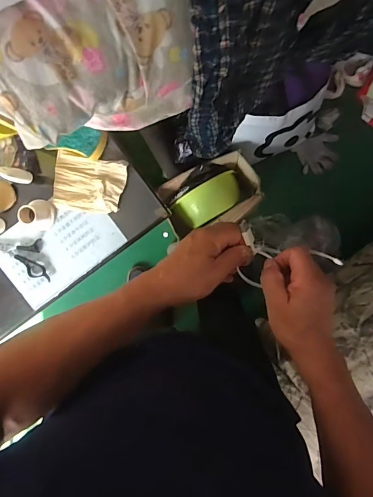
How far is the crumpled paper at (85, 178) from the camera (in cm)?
64.9
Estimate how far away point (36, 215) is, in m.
0.61
